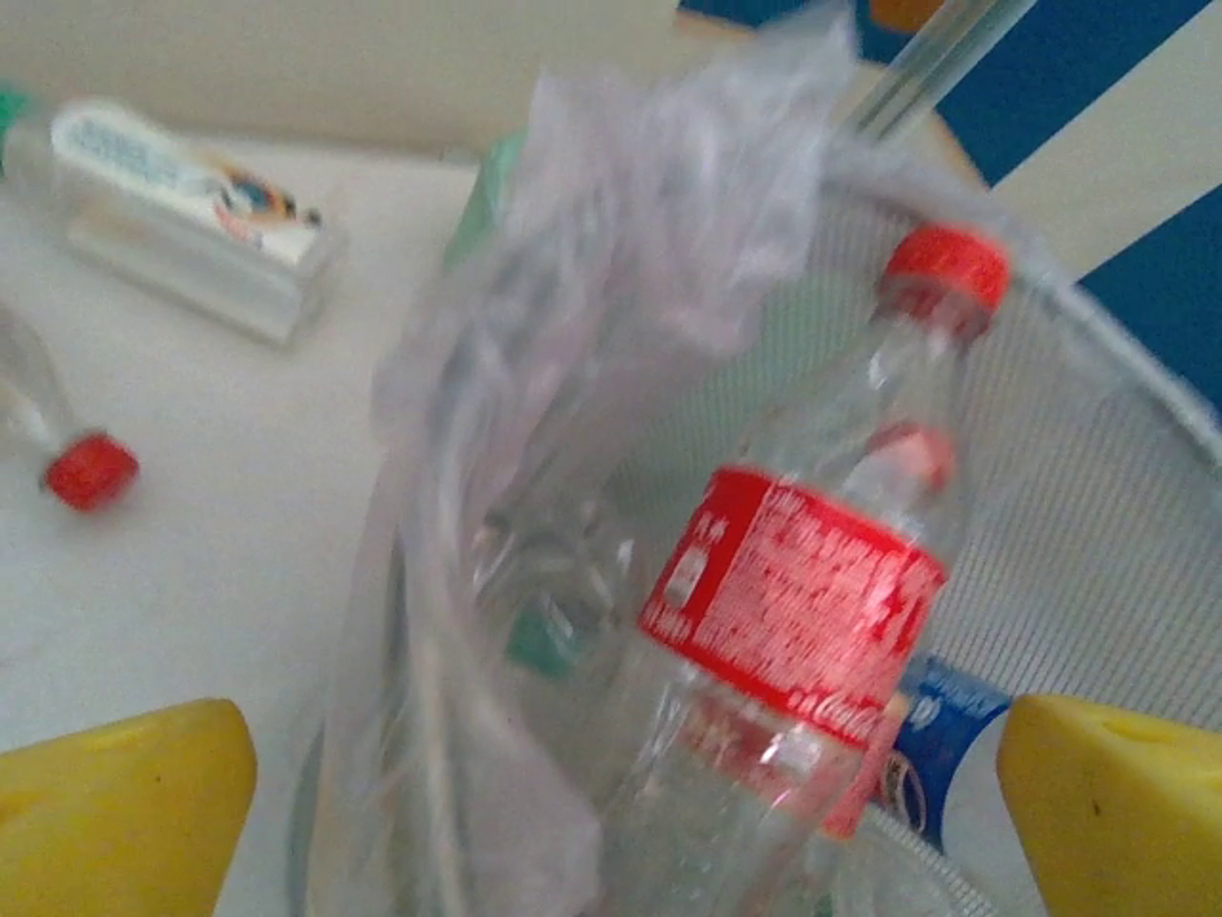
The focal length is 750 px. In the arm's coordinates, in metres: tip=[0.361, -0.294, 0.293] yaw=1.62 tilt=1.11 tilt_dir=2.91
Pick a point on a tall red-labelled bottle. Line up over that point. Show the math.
Tall red-labelled bottle: at (812, 612)
Where the gripper would land: (291, 886)
Gap right in the picture ≈ 0.062 m
Gap up in the picture ≈ 0.039 m
Picture right, in the arm's axes = (cos(yaw), sin(yaw)) = (cos(1.62), sin(1.62)) = (-0.049, 0.999)
Picture up, in the arm's axes = (-sin(yaw), cos(yaw)) = (-0.999, -0.049)
Move = gap right · picture right + gap up · picture up = 0.062 · (-0.049, 0.999) + 0.039 · (-0.999, -0.049) = (-0.042, 0.060) m
New position = tip + move = (0.361, -0.294) + (-0.042, 0.060) = (0.319, -0.234) m
Distance to move = √((-0.042)² + 0.060²) = 0.073 m
Lined up before moving (within 0.02 m)? 0.073 ≥ 0.02, so no
